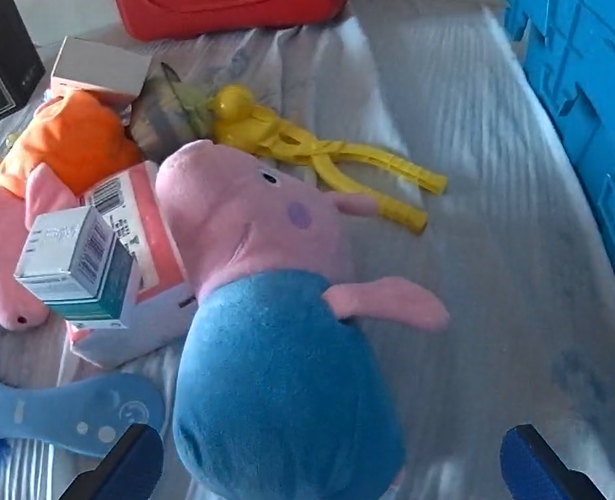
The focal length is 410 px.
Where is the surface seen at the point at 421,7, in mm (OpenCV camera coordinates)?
(156, -357, 503)

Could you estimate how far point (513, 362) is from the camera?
0.703ft

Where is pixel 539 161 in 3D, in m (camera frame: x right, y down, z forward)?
(0.198, -0.083, 0.310)

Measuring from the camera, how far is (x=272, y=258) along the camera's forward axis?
0.170 metres

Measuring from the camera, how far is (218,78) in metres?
0.402

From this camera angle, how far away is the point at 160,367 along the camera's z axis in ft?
0.755

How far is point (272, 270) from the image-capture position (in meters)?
0.166

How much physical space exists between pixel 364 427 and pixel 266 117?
0.255 metres

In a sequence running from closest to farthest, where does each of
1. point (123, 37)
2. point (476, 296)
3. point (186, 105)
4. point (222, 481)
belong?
1. point (222, 481)
2. point (476, 296)
3. point (186, 105)
4. point (123, 37)

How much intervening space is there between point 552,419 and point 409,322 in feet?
0.395

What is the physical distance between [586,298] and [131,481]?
0.923 ft

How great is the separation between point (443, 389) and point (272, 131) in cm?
22.4

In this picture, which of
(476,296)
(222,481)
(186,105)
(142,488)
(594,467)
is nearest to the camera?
(142,488)

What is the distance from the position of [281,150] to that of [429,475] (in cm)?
24.6

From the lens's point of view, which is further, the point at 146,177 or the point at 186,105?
the point at 186,105

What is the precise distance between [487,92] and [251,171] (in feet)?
0.987

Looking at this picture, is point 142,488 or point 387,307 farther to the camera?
point 387,307

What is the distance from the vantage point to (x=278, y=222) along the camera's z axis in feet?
0.590

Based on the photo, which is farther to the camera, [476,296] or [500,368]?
[476,296]

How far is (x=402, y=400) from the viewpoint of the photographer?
0.209 metres

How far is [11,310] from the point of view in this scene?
0.756ft

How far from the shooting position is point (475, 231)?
0.269 meters

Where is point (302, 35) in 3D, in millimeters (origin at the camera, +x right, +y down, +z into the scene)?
(-9, -257, 442)
